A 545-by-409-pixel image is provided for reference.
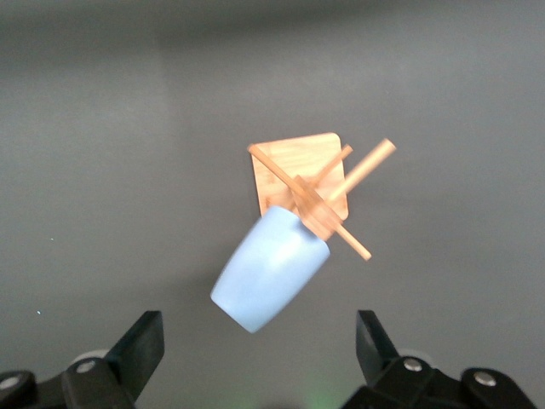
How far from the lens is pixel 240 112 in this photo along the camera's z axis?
596 mm

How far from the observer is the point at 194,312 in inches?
25.72

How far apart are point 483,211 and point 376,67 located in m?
0.338

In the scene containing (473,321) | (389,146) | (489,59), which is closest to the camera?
(389,146)

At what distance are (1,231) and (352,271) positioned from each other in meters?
0.685

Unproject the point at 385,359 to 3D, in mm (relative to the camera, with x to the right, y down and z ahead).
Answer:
(38, 53, 113)

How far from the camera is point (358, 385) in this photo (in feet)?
2.224

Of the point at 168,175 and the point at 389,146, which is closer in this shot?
the point at 389,146

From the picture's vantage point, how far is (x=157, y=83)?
58.8 centimetres

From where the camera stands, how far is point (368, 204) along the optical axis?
622 mm

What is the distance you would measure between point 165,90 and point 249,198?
0.245m

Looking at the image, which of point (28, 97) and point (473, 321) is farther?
point (473, 321)

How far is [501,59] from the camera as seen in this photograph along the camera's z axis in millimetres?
581

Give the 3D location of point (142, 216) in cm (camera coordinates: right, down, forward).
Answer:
(-25.2, 2.1, 62.5)

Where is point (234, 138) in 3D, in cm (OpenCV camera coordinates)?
(-7.4, -12.3, 60.3)

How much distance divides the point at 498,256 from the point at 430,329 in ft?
0.643

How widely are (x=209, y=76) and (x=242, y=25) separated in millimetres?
104

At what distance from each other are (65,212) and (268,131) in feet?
1.368

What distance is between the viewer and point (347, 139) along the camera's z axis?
0.604 meters

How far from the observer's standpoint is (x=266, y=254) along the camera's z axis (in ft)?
0.973

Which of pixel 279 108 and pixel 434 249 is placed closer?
pixel 279 108

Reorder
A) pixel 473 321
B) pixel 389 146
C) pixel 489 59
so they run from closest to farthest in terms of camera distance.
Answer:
pixel 389 146
pixel 489 59
pixel 473 321

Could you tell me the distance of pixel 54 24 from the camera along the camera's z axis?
1.881ft
